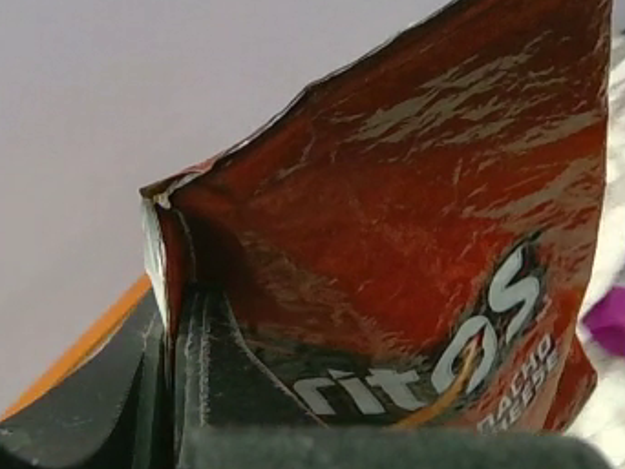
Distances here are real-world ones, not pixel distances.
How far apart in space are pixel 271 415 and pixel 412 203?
8.5 cm

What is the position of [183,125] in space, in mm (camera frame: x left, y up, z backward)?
(121, 103, -661)

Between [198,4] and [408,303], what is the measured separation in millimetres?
511

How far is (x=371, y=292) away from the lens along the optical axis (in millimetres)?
161

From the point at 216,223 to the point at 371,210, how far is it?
3.6 centimetres

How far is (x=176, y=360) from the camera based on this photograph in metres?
0.099

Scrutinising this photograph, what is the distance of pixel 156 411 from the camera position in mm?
84

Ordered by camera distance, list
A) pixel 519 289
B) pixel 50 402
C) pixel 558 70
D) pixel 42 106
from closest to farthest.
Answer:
pixel 50 402, pixel 558 70, pixel 519 289, pixel 42 106

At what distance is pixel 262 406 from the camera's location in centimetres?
8.4

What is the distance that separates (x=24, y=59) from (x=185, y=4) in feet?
0.485

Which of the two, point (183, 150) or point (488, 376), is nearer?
point (488, 376)

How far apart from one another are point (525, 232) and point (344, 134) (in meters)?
0.068

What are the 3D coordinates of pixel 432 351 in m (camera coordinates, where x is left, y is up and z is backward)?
(-0.029, -0.028, -0.181)

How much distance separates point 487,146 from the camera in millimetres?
160

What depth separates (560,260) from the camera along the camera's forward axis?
20.1 cm

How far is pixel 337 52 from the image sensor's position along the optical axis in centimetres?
72.9

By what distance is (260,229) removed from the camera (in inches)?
5.41

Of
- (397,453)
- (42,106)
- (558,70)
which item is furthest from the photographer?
(42,106)

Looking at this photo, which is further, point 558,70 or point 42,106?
point 42,106

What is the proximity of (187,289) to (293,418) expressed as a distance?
0.055m

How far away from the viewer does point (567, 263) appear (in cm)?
20.4

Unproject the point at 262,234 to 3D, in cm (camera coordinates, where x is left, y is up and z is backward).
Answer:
(1.0, 0.0, -13.8)

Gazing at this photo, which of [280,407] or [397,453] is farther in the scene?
[280,407]
